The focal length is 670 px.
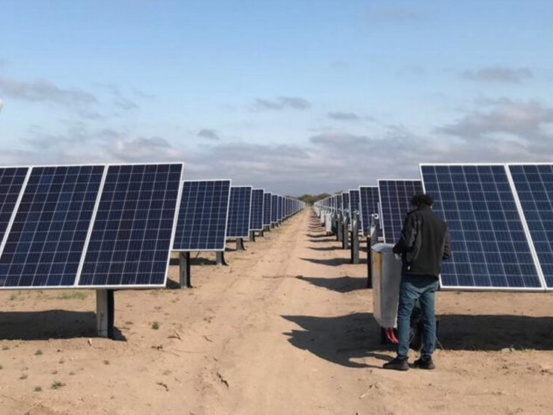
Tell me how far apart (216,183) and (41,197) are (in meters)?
14.3

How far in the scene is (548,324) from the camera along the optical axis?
1368cm

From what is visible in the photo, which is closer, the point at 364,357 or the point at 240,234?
the point at 364,357

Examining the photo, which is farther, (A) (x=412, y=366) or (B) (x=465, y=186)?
(B) (x=465, y=186)

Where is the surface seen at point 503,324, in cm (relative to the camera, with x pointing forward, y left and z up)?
(1358, -436, -226)

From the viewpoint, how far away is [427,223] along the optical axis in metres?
9.87

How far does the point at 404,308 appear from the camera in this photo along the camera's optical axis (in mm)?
9971

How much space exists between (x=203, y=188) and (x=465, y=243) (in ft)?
55.7

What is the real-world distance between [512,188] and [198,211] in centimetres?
1411

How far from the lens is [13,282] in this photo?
1147 centimetres

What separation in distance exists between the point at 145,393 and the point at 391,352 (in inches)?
168

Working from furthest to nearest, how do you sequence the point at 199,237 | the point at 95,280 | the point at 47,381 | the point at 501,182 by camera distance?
the point at 199,237
the point at 501,182
the point at 95,280
the point at 47,381

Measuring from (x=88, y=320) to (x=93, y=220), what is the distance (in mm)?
2432

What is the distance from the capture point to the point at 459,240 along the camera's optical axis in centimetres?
1197

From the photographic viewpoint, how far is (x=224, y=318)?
1472cm

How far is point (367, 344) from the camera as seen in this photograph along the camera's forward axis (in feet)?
39.4

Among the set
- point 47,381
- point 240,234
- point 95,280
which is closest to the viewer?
point 47,381

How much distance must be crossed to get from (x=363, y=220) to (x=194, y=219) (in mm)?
9552

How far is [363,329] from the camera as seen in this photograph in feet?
44.0

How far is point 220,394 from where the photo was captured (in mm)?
9071

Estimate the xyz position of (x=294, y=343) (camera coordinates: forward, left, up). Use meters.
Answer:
(12.21, -0.31, -2.43)

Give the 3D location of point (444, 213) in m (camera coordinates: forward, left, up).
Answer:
(12.55, -3.01, -0.10)

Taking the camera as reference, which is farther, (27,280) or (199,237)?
(199,237)
